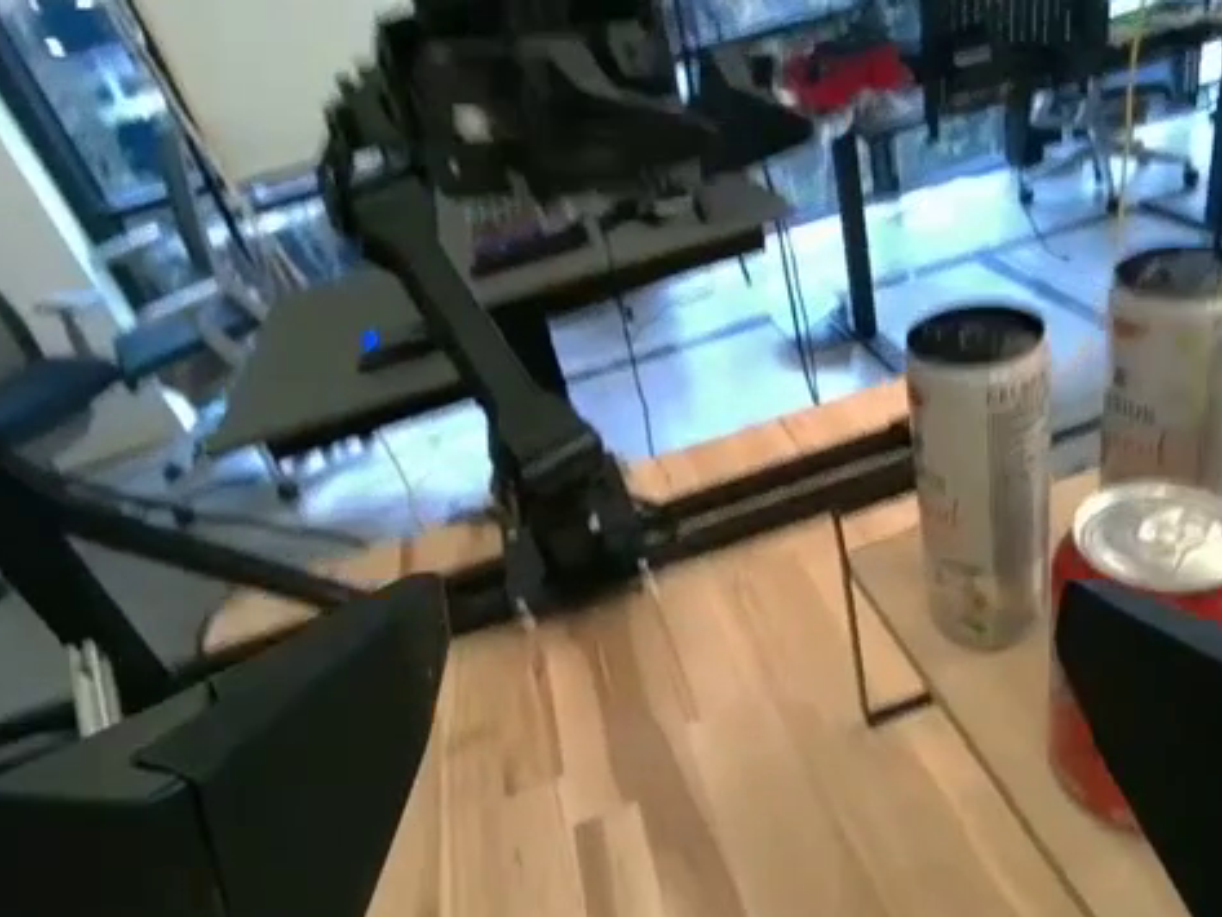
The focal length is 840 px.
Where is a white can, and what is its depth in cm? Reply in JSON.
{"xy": [975, 347], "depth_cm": 32.9}
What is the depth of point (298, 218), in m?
3.06
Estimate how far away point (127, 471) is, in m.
3.26
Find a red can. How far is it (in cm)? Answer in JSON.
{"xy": [1163, 541], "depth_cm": 26.8}
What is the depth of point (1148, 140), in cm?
347.7
